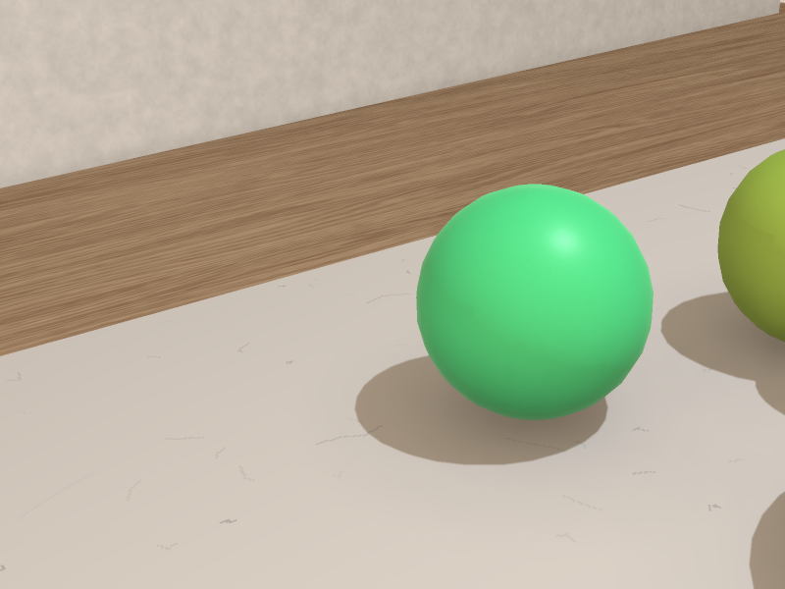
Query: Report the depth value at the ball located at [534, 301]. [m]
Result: approximately 0.225 meters
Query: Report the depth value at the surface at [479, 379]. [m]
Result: approximately 0.236 meters
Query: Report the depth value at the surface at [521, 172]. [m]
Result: approximately 2.965 meters
